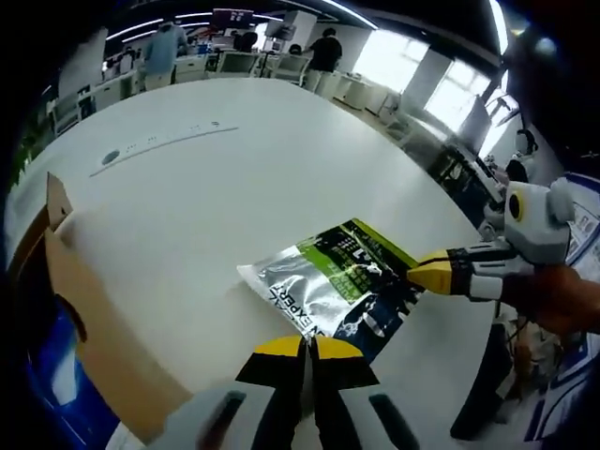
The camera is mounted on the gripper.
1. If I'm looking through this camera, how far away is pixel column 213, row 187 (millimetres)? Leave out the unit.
203
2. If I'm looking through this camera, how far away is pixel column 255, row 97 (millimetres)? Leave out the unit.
436
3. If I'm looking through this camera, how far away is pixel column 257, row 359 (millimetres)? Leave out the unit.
78
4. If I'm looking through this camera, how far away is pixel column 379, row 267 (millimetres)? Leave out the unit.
181
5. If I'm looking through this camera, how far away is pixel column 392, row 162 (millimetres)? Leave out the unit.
406
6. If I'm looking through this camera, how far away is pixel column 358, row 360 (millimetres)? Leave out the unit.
78
